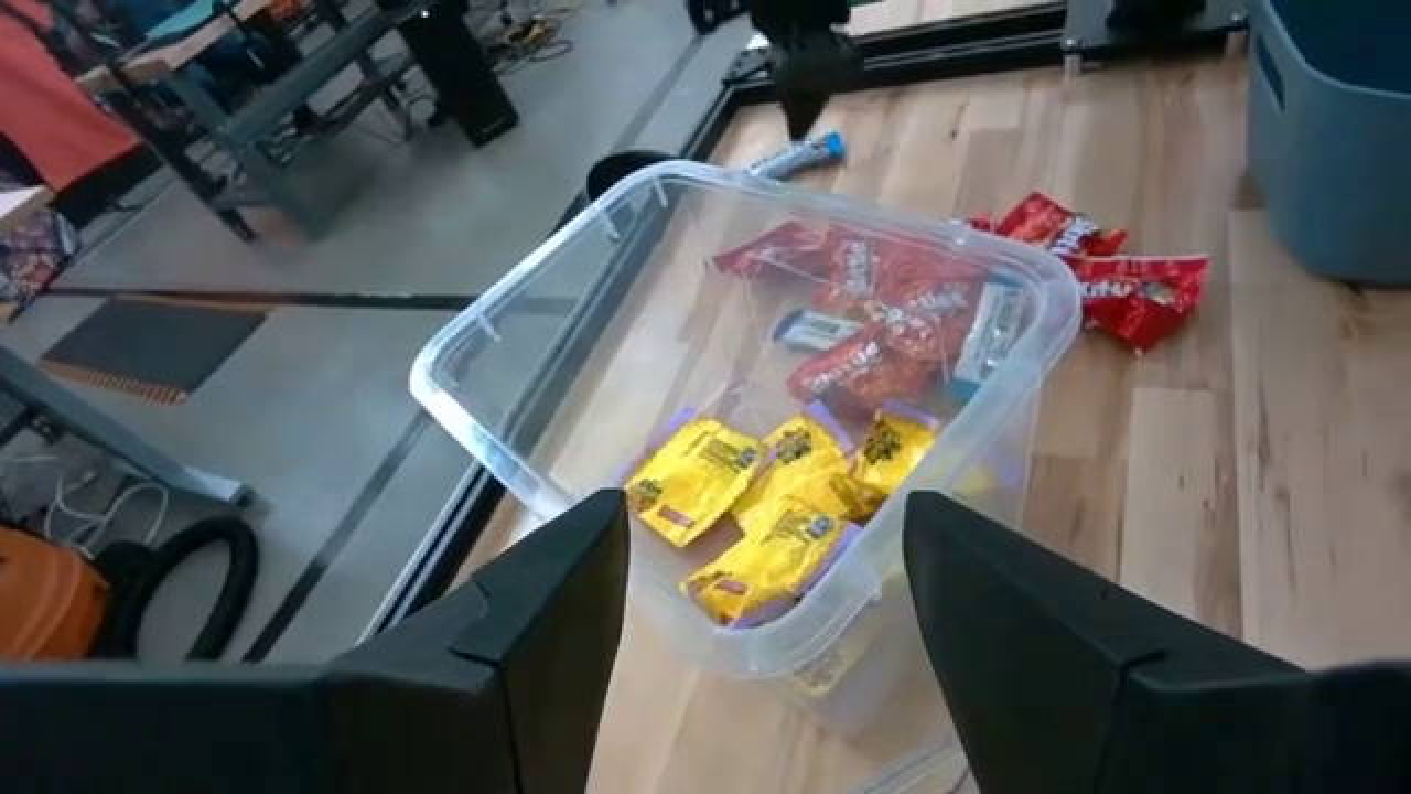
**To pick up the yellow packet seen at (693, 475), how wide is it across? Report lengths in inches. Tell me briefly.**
My estimate is 2.7 in.

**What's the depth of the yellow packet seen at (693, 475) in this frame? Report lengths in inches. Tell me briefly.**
15.6 in from the camera.

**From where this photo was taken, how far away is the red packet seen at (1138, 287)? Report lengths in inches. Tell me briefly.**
It's roughly 15.6 in from the lens.

